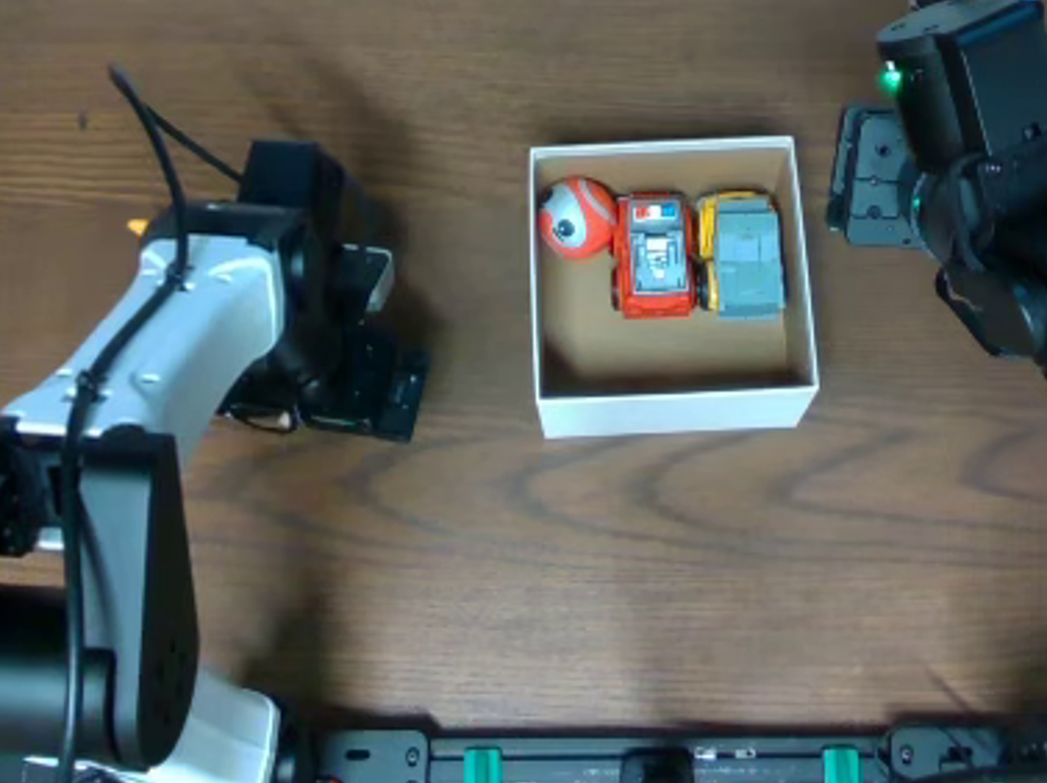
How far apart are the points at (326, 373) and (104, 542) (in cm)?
32.9
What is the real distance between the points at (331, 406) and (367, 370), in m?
0.03
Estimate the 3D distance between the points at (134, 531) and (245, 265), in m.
0.19
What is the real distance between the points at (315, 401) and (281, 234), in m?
0.18
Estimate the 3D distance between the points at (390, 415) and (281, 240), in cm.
20.9
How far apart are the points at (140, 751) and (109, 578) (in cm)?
6.3
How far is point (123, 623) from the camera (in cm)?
44.4
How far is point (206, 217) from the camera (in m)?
0.65
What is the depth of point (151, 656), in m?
0.45
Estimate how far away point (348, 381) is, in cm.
80.4
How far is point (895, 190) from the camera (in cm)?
62.5
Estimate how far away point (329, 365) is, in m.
0.77
